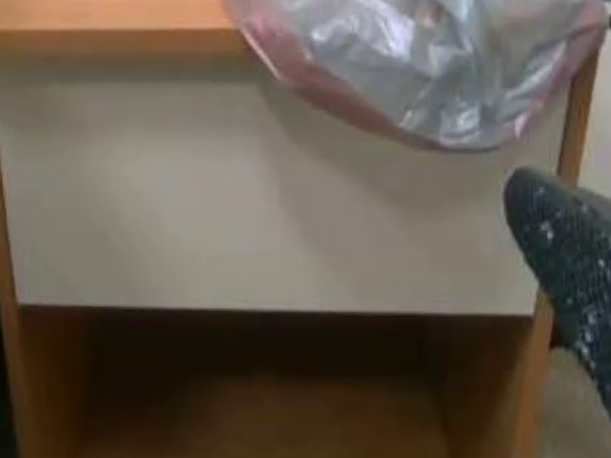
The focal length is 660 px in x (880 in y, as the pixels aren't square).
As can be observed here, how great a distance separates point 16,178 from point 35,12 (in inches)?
3.51

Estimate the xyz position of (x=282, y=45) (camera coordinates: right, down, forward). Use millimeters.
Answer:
(-13, -79, 380)

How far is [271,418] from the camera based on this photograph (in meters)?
0.72

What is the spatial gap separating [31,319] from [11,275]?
0.06m

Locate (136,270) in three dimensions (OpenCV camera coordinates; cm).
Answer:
(-12.2, 2.3, 47.3)

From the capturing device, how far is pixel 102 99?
42.1 centimetres

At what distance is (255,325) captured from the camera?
0.82m

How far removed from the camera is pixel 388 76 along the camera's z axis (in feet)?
1.23

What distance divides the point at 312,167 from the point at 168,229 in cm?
10.6

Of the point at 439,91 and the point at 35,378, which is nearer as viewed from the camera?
the point at 439,91

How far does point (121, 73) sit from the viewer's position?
0.41 m

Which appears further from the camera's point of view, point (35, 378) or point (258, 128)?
point (35, 378)

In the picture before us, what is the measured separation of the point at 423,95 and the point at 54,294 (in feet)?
0.93

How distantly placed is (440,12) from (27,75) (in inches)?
10.28

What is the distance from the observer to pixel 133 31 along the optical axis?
0.39 metres

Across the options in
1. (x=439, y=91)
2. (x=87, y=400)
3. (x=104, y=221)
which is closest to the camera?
(x=439, y=91)

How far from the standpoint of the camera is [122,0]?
43.1 centimetres

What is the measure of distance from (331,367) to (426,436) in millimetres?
115

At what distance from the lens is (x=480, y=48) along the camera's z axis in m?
0.39

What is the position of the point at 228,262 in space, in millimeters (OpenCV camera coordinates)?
(-56, 18, 477)

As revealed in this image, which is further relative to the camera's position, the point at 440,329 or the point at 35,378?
the point at 440,329

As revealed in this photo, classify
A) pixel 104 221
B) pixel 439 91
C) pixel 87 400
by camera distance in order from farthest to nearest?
pixel 87 400, pixel 104 221, pixel 439 91

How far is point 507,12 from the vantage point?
0.39m
